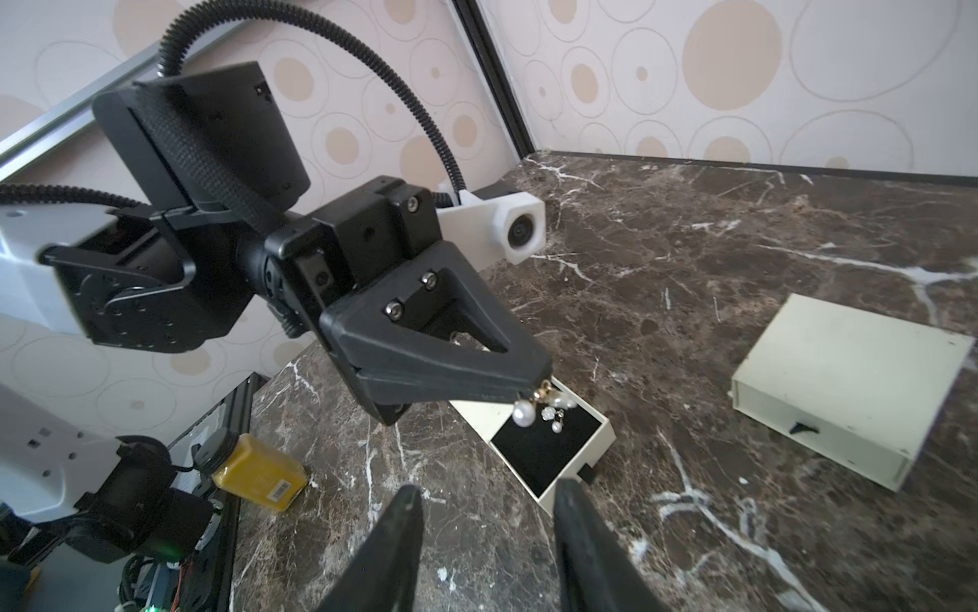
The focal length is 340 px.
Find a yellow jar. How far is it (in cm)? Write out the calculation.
Position in the image: (249, 468)
Edges: (204, 444), (295, 495)
Span in the image = sqrt((295 - 204)**2 + (495 - 444)**2) = 104 px
Actual span ~ 10.8 cm
Distance from the camera = focal length * actual span / span in the image = 340 * 10.8 / 104 = 35.3 cm
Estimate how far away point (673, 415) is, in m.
0.260
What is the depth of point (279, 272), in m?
0.134
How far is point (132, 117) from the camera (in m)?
0.135
